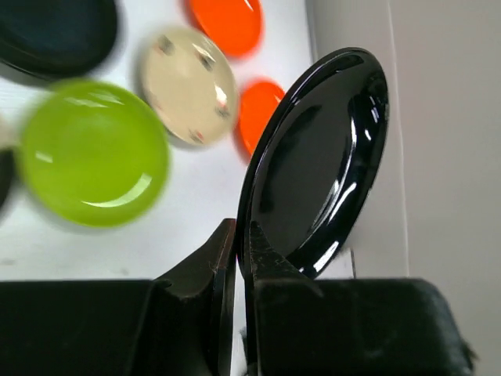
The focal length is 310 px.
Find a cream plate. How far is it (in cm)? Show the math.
Position in the image: (190, 89)
Endpoints: (156, 36), (224, 134)
Span in pixels = √((224 - 156)² + (134 - 36)²) = 119 px
Real span ≈ 15.2 cm
Depth = focal length · real span / span in pixels = 310 · 15.2 / 119 = 39.6 cm
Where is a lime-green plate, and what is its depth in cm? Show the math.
Position in the image: (92, 156)
Endpoints: (36, 110), (155, 199)
Span in pixels = √((155 - 36)² + (199 - 110)²) = 149 px
Real span ≈ 14.4 cm
Depth = focal length · real span / span in pixels = 310 · 14.4 / 149 = 30.0 cm
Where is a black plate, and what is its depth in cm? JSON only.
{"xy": [314, 166], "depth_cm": 18.1}
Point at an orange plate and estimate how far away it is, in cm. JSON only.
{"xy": [232, 23], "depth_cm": 46.9}
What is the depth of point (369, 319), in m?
0.031
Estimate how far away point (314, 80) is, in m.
0.135
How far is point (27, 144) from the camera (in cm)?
26.5
